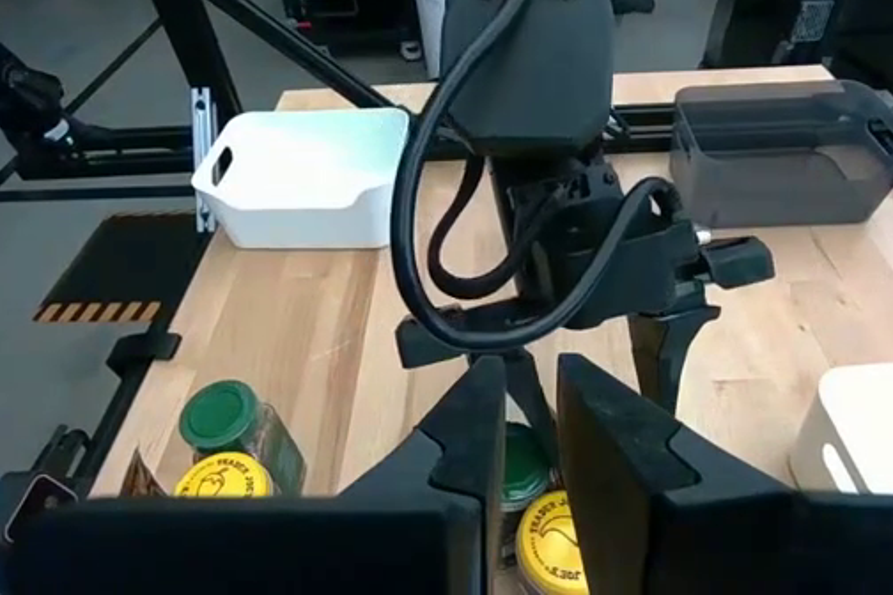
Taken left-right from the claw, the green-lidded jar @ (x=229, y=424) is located 14.8 cm to the left.
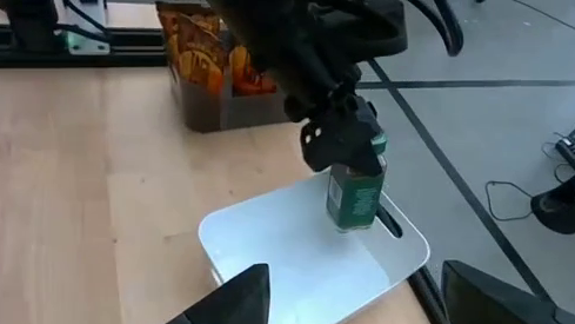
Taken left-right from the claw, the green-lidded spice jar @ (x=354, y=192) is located 2.5 cm to the right.
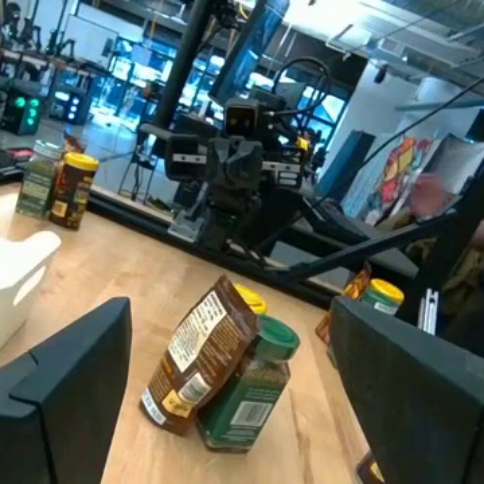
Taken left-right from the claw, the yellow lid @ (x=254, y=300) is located 4.4 cm to the right.
